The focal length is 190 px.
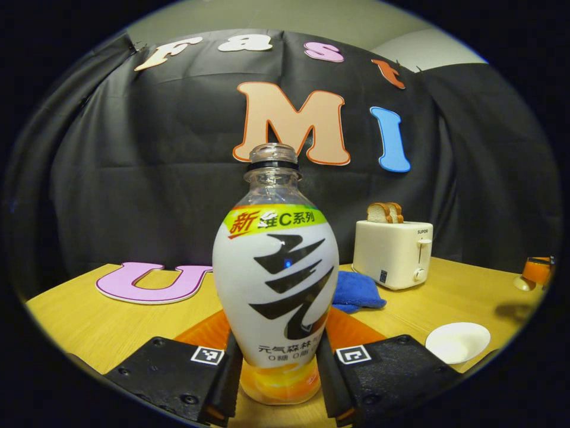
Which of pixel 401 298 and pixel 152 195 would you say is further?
pixel 152 195

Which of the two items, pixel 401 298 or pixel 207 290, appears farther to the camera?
pixel 207 290

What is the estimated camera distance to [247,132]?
20.68 inches

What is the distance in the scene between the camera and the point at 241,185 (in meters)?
0.559

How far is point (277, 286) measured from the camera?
0.069 metres

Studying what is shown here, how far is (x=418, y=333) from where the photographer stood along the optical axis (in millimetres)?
181

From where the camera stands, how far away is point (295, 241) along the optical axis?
0.073 metres

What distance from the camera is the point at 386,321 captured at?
0.799 ft

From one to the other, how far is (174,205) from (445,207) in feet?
3.671

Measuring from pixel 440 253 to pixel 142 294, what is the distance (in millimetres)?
1143

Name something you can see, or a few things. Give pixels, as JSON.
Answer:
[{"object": "water bottle", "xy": [275, 280]}, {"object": "teacup", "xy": [456, 342]}]

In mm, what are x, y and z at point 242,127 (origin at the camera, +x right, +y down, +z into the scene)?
(-131, -305, 526)

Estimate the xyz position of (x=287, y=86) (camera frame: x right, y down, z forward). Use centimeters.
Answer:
(0.9, -52.1, 54.3)

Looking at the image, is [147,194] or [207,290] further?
[147,194]

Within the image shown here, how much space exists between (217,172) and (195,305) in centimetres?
42.3

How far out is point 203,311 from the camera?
0.944 ft

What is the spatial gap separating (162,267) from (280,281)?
62.4 cm

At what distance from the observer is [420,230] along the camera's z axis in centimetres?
36.3
